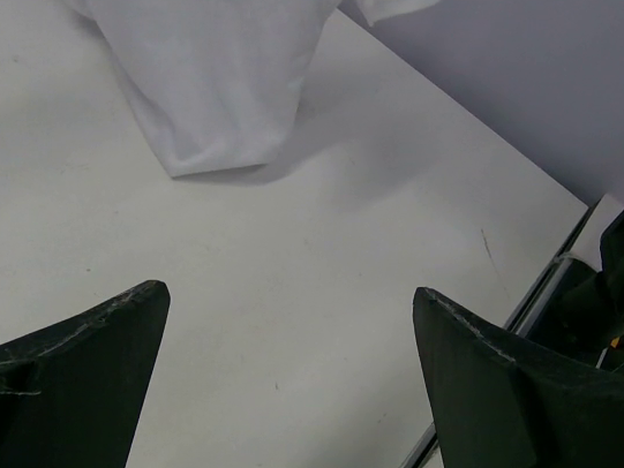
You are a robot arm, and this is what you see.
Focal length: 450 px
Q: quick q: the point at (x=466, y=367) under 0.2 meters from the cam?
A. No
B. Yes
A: B. Yes
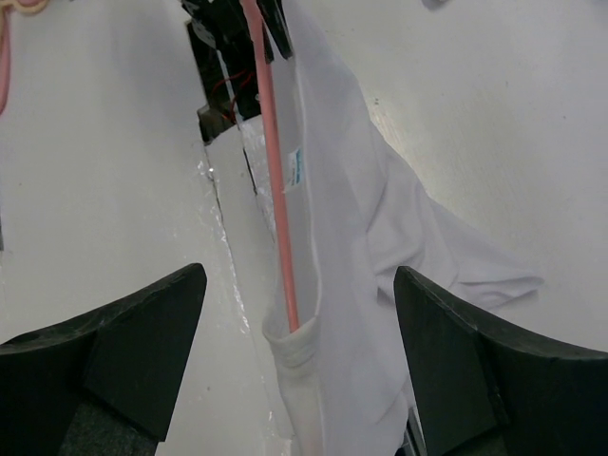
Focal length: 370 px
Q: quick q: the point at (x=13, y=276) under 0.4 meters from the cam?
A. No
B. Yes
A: A. No
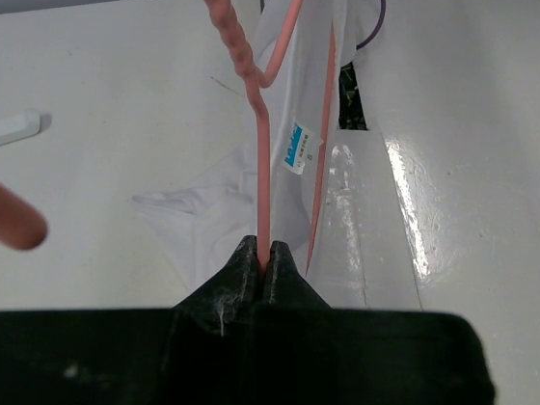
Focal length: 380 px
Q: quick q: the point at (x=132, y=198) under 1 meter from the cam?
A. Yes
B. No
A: A. Yes
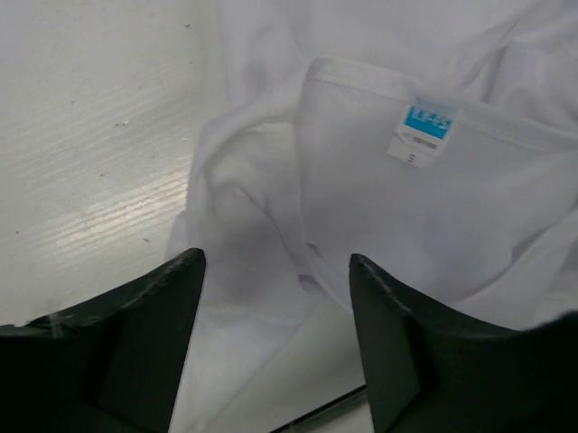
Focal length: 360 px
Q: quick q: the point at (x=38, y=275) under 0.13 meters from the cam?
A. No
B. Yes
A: A. No
